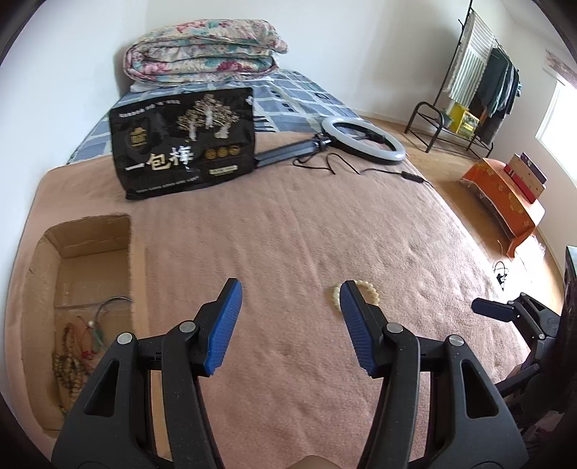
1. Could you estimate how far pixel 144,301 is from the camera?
Roughly 0.199 m
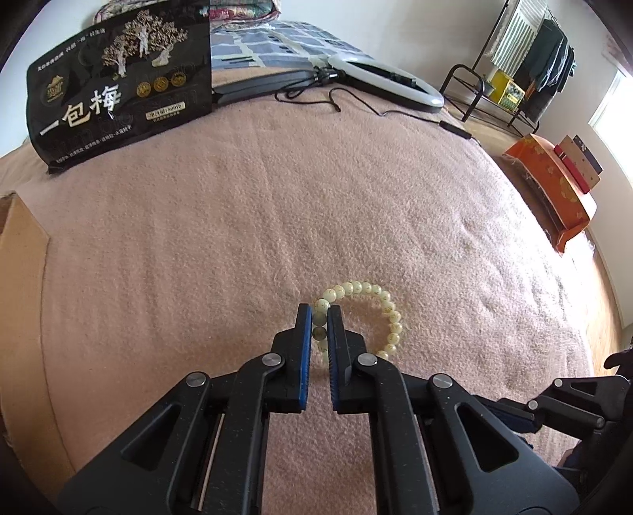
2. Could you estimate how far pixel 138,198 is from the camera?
Roughly 0.158 m
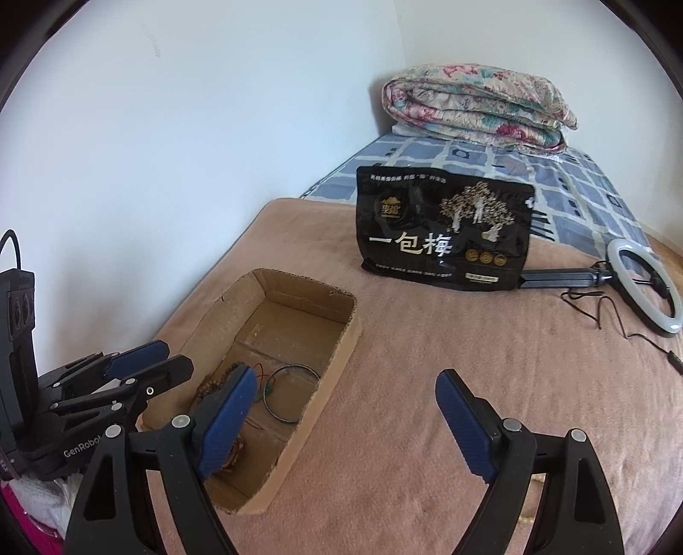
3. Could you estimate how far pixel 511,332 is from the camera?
Roughly 0.280 m
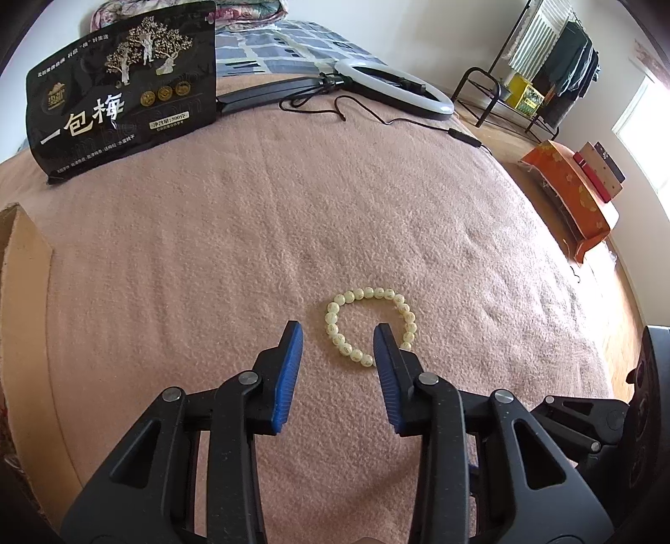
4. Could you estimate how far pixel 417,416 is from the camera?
Roughly 0.065 m
